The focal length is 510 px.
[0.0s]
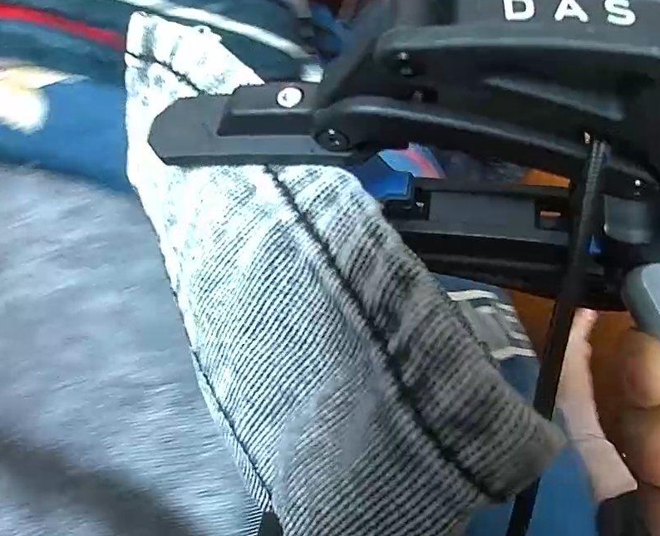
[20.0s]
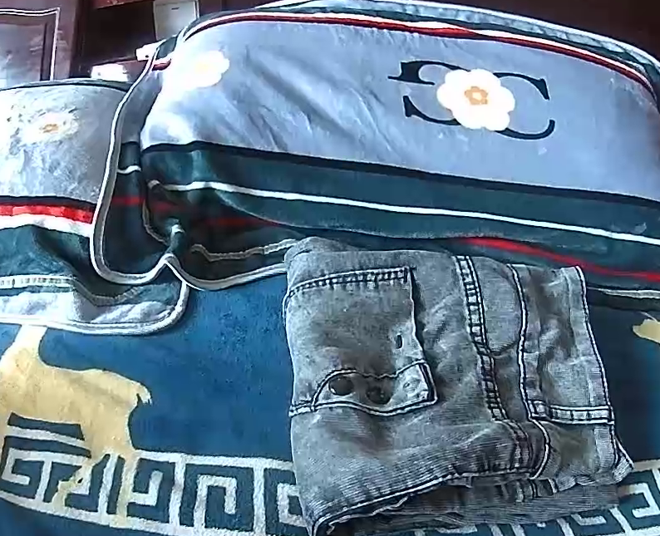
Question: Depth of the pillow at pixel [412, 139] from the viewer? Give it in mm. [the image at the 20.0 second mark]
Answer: 514

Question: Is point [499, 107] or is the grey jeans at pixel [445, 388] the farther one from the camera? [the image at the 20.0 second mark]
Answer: point [499, 107]

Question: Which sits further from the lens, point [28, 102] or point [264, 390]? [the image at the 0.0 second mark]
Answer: point [28, 102]

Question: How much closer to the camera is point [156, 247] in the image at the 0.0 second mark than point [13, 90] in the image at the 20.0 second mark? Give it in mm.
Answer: 285

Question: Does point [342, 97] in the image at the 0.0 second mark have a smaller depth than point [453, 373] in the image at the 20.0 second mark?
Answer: Yep

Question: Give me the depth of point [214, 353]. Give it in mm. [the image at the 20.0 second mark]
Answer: 380

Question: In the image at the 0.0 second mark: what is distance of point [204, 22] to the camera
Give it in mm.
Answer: 349

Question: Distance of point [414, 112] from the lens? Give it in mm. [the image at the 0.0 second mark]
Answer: 103

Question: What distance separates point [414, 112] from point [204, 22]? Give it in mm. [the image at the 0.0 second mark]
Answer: 312

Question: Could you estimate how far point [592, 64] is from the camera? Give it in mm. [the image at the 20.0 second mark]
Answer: 558

